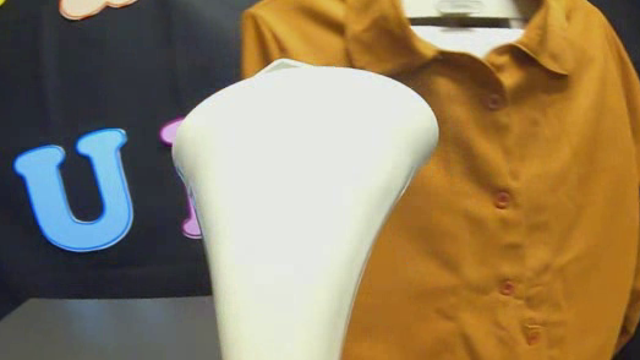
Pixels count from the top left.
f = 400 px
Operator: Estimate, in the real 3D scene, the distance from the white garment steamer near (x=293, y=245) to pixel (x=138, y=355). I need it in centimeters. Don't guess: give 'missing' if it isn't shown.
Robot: 37.3 centimetres
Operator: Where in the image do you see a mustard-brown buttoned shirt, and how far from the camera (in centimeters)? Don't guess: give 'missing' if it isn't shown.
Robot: (x=532, y=221), 29.5 centimetres
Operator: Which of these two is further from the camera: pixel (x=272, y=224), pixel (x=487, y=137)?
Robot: Pixel (x=487, y=137)
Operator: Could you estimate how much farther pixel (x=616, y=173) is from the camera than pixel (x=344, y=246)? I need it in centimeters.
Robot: 16.1 centimetres
